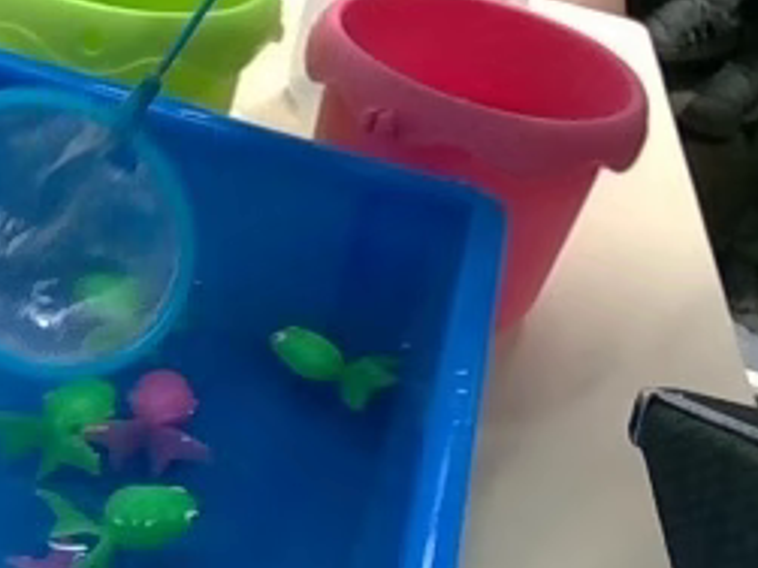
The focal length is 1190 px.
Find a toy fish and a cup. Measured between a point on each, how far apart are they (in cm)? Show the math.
Toy fish: pixel (146, 518), depth ≈ 28.3 cm
Cup: pixel (427, 55), depth ≈ 44.8 cm
Gap across the image ≈ 17.9 cm
Depth gap = 44.8 − 28.3 = 16.5 cm
Total distance = √(gap across the image² + depth gap²) = √(17.9² + 16.5²) = 24.3 cm
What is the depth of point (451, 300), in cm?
29.6
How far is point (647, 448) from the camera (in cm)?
9.6
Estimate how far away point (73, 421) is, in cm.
31.2
